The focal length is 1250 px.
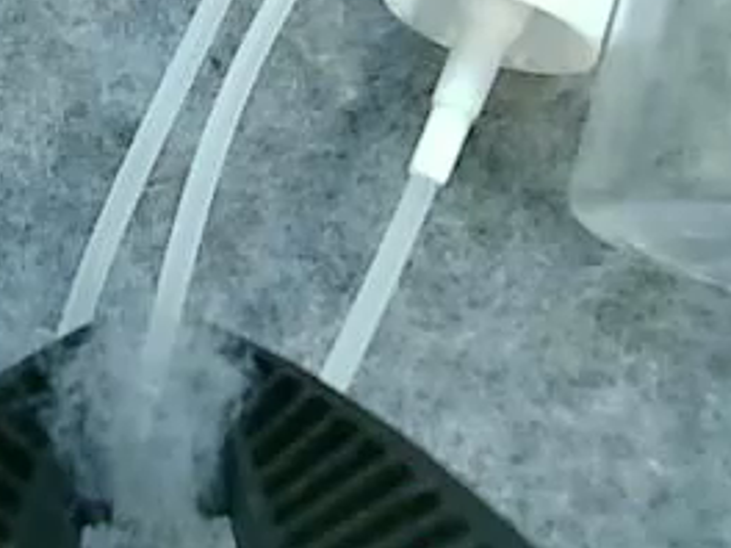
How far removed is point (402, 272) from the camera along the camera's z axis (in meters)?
0.143

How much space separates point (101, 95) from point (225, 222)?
0.070 ft

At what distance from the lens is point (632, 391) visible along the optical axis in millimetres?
142

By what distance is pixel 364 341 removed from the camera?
0.142 metres

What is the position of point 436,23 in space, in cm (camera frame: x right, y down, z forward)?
(0.8, -2.7, 13.6)

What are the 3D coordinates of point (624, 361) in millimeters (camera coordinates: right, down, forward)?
(28, 9, 143)

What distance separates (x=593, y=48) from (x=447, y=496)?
0.171 ft

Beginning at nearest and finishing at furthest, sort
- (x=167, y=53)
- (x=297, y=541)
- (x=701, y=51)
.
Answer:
(x=297, y=541), (x=701, y=51), (x=167, y=53)

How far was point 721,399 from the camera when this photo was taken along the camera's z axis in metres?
0.142

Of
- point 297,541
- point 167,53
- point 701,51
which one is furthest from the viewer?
point 167,53

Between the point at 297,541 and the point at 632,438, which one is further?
the point at 632,438

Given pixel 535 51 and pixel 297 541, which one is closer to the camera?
pixel 297 541

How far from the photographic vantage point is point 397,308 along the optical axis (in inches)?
5.62

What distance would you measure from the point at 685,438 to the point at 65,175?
74 millimetres

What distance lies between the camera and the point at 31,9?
0.145m

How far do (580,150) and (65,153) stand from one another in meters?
0.058

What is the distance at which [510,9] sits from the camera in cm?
12.8

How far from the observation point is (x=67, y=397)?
0.120 metres

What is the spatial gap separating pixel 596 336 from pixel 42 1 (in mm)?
75

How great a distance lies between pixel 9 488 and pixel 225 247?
1.74 inches

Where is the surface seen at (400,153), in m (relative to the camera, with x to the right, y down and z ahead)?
(0.004, -0.014, 0.144)

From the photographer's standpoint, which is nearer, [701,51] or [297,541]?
[297,541]

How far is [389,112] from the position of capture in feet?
0.475
